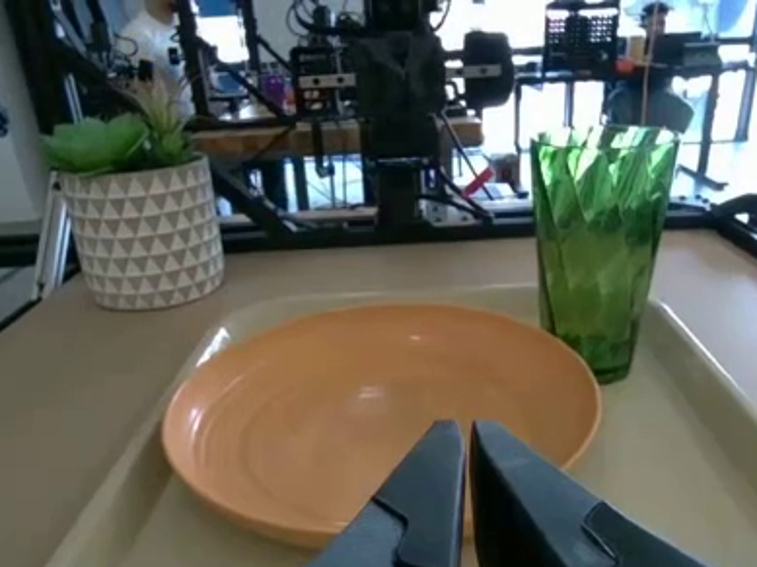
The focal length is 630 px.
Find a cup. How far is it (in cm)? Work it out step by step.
Location: (604, 166)
Opposite edges: (605, 127), (605, 382)
Size in the image = 382 - 127 = 255 px
True size ≈ 16.7 cm
Distance from the camera = focal length * true size / size in the image = 630 * 16.7 / 255 = 41.3 cm
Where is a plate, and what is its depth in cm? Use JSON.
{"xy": [306, 408], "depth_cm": 41.3}
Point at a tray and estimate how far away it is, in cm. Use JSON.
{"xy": [685, 460], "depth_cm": 35.2}
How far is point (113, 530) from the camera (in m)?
0.30
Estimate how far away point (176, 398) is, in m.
0.37
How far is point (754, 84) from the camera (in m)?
4.76
